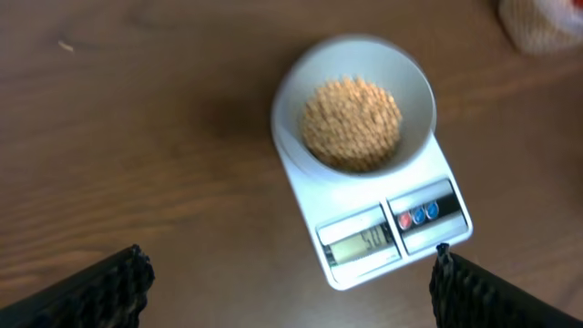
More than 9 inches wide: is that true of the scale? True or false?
false
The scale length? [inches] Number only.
8.5
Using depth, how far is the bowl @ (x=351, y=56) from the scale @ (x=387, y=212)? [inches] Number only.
5.8
